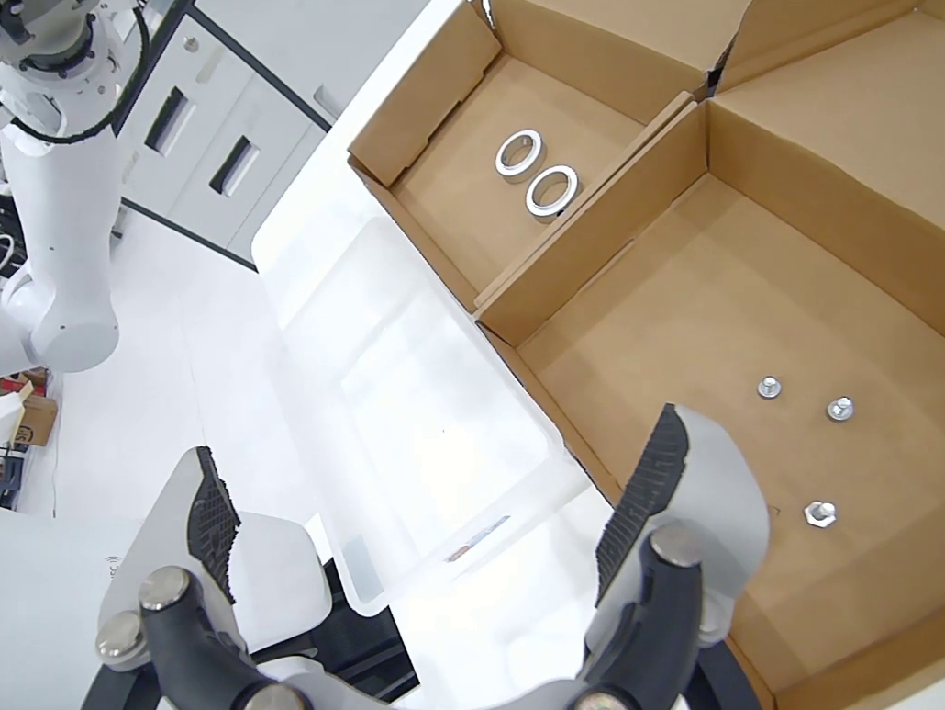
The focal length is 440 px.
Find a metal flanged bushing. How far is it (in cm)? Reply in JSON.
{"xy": [533, 195], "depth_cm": 40.9}
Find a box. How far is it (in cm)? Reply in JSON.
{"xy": [839, 225], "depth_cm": 24.9}
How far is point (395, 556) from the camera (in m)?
0.419
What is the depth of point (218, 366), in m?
2.280
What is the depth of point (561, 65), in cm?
42.0
